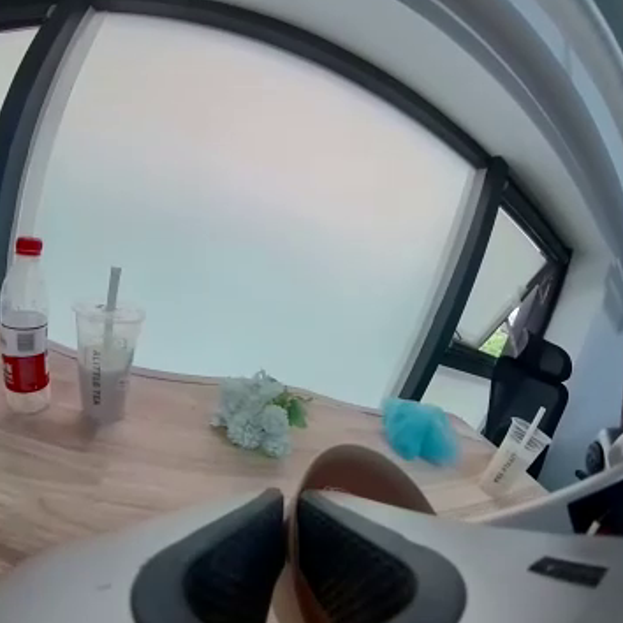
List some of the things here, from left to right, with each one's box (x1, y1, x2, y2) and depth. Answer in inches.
1. clear plastic cup: [72, 303, 144, 426], 10.6 in
2. light blue flower bouquet: [209, 370, 306, 458], 14.3 in
3. blue plastic bag: [382, 398, 459, 465], 19.5 in
4. clear plastic cup: [479, 417, 551, 496], 15.6 in

